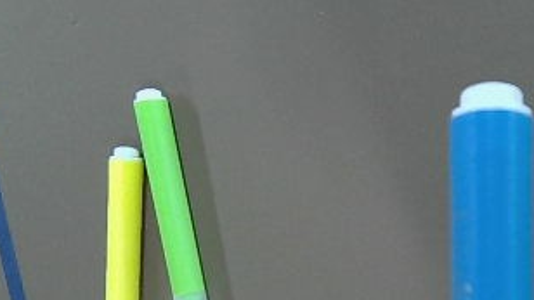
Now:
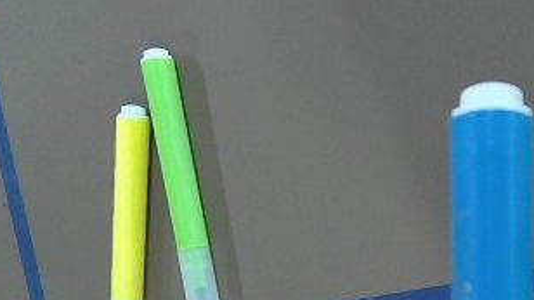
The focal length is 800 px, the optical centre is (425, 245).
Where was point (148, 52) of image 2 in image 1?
[141, 93]
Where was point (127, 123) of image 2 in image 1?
[120, 166]
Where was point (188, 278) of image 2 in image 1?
out of view
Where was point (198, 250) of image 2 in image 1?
[194, 296]
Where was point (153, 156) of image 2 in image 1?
[147, 200]
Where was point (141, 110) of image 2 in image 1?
[134, 152]
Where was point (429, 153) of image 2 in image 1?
[431, 197]
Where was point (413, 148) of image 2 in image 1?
[415, 192]
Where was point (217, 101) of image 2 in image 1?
[212, 143]
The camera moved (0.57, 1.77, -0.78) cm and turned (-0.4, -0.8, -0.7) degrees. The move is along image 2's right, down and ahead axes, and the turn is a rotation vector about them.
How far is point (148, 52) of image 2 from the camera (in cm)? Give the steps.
In image 1: (141, 93)
Lens distortion: small
With the camera's turn undone = (141, 93) rotated by (0.4, 0.8, 0.7) degrees = (155, 85)
Disparity in y = 85 - 52 = 33 px
Pixels from centre = 85 - 245 = -160 px
Depth = (focal length * move down - pixels from centre * move ahead) / disparity = (800 * 1.77 - (-160) * (-0.78)) / 33 = (1416 - 124.8) / 33 = 1291.2 / 33 = 39.1 cm
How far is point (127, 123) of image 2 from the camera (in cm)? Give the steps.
In image 1: (120, 166)
Lens distortion: small
With the camera's turn undone = (120, 166) rotated by (0.4, 0.8, 0.7) degrees = (134, 157)
Disparity in y = 157 - 123 = 34 px
Pixels from centre = 157 - 245 = -88 px
Depth = (focal length * move down - pixels from centre * move ahead) / disparity = (800 * 1.77 - (-88) * (-0.78)) / 34 = (1416 - 68.64) / 34 = 1347.36 / 34 = 39.6 cm
